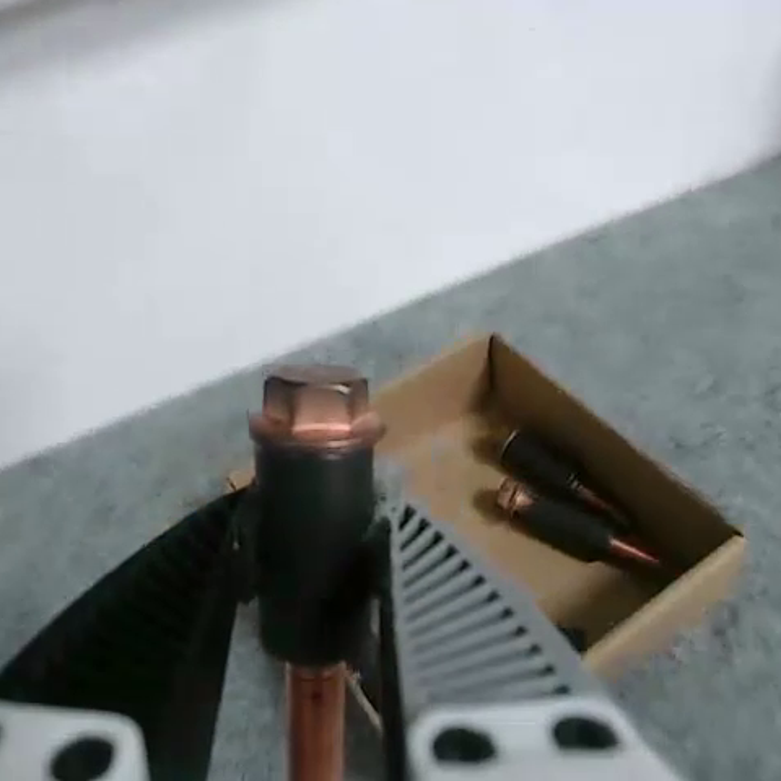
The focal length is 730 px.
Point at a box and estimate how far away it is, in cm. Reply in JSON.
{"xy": [458, 405], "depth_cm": 39.3}
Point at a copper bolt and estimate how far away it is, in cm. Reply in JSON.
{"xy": [313, 687], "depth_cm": 12.0}
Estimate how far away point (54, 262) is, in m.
0.364
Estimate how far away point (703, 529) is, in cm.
29.7
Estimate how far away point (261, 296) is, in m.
0.425
